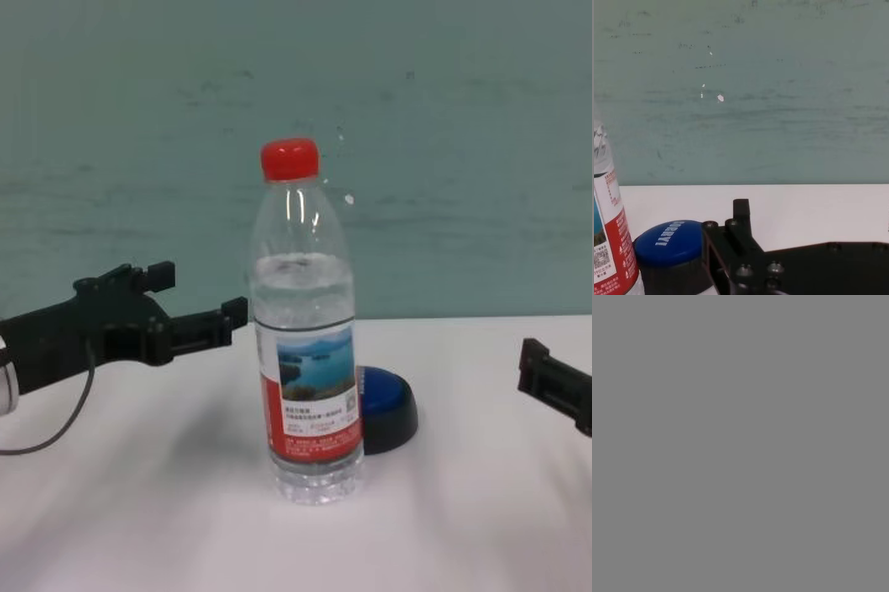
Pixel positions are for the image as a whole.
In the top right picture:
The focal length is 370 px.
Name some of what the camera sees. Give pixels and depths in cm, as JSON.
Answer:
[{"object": "button", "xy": [671, 243], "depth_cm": 31.1}]

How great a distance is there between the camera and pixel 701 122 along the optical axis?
1.684 feet

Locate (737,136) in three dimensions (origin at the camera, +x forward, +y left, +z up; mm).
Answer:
(507, 5, 16)

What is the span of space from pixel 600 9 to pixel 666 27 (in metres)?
0.10

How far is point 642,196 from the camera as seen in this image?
52.4 centimetres

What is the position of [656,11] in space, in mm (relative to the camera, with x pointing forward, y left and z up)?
(476, 107, 173)

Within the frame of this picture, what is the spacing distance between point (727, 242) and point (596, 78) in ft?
1.54

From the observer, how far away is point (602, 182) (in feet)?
0.77

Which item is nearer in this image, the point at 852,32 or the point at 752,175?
the point at 852,32

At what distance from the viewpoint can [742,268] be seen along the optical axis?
0.10 meters

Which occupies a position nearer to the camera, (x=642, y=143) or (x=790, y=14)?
(x=790, y=14)

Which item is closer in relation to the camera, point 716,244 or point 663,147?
point 716,244

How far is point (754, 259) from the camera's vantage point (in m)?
0.11

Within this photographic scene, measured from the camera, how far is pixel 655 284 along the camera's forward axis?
29.2 cm

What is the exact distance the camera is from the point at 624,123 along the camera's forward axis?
0.54 m

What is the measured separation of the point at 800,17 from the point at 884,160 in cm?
20.2

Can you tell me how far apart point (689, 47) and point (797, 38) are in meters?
0.14

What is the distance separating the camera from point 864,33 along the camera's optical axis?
428 mm
